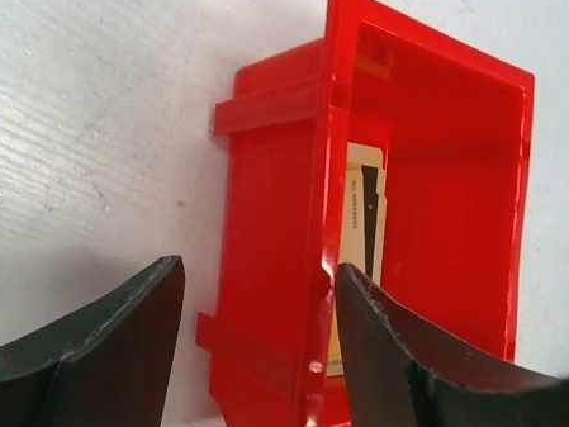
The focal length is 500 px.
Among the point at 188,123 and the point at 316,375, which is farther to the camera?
the point at 188,123

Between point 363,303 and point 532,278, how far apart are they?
324 mm

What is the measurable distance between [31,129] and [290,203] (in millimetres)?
95

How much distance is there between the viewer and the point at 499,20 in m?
0.34

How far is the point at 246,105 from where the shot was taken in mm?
196

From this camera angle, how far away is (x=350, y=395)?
0.378 feet

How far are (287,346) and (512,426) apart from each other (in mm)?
127

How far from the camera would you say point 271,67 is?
196mm

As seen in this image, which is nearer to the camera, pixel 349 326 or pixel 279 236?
pixel 349 326

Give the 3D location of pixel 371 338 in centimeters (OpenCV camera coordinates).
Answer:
(1.6, 2.3, 9.2)

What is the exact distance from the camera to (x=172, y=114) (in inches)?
8.06

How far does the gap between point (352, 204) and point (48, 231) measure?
13.5cm

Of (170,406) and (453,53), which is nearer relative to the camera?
(453,53)

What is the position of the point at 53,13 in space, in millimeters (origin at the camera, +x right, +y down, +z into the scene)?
(-83, -72, 176)

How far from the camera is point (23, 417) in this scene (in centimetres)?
5.7

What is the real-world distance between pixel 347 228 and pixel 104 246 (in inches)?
4.42

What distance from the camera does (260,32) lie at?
0.23 m

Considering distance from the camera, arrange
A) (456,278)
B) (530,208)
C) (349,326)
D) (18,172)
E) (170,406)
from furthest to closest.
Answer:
(530,208), (456,278), (170,406), (18,172), (349,326)

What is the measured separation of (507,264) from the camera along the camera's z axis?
0.697 ft

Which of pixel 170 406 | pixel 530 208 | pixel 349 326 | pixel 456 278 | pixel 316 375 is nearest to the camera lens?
pixel 349 326

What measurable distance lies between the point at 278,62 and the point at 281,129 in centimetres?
2.8

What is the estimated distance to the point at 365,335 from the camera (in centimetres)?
9.8

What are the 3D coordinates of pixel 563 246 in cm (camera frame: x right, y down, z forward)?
(22.6, 2.7, 40.6)
